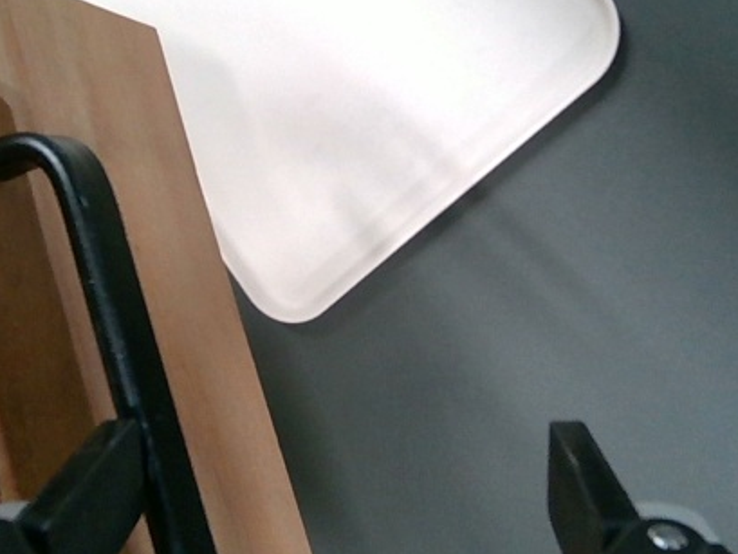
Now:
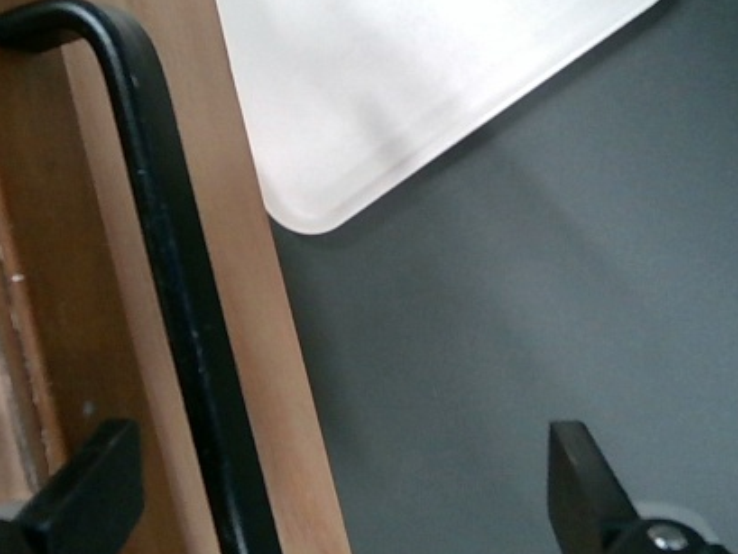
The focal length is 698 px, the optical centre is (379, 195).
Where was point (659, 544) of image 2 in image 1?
on the gripper
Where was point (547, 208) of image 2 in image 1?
[520, 280]
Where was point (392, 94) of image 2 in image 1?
[364, 183]
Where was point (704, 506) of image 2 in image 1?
hidden
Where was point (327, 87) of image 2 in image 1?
[303, 181]
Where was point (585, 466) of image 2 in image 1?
on the gripper
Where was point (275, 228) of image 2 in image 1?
[263, 319]
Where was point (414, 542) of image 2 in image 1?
out of view
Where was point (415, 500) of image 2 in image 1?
out of view
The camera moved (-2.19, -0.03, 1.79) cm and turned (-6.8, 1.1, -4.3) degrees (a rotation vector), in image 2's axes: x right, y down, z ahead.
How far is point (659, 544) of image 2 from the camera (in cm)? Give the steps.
In image 1: it moves with the camera, so can't triangulate
Depth by eye ≈ 9.4 cm
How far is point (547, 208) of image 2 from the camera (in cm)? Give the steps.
In image 1: (520, 280)
Lens distortion: small
Corrected for the turn = (520, 280) rotated by (6.8, -1.1, 4.3) degrees = (501, 206)
Shift in x = 501 − 547 = -46 px
Pixels from centre = 501 − 379 = 122 px
Depth = (focal length × move right − pixels from centre × move ahead) / shift = (698 × (-2.19) − 122 × 1.79) / (-46) = (-1528.62 − 218.38) / (-46) = -1747 / (-46) = 38.0 cm
